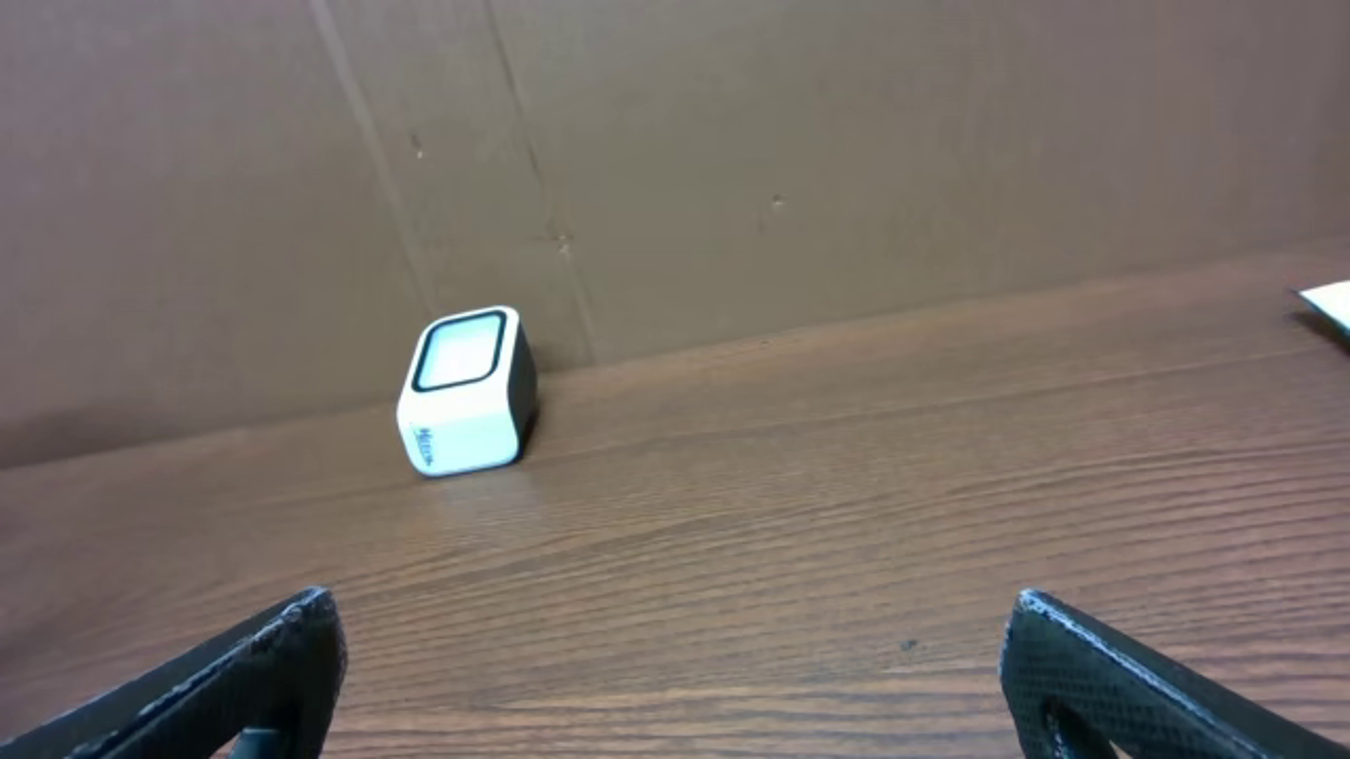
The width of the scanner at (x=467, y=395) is 4.3 inches.
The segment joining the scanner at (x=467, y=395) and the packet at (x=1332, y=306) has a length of 22.8 inches.
